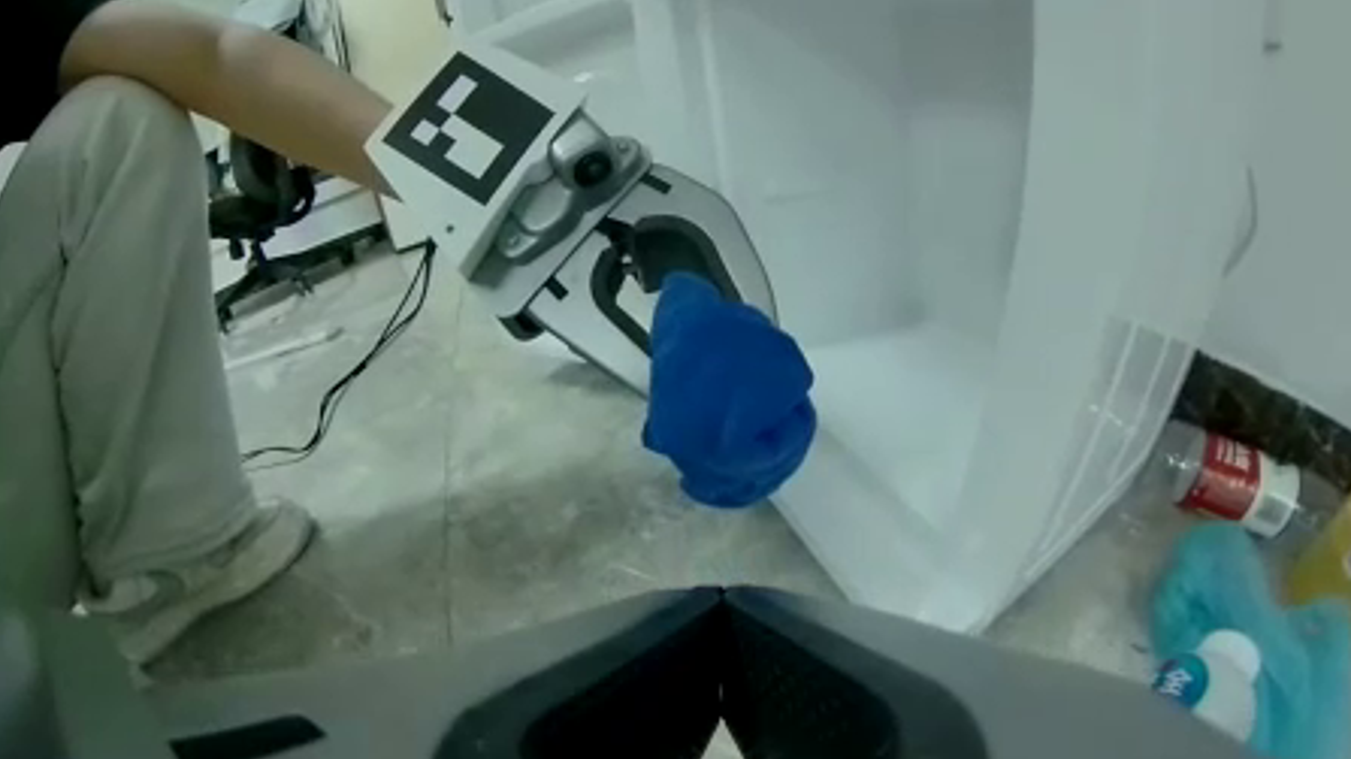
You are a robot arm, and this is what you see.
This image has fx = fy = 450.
the blue cloth @ <729, 415> width across (mm):
59
the blue cloth @ <729, 415> z-depth (mm):
162
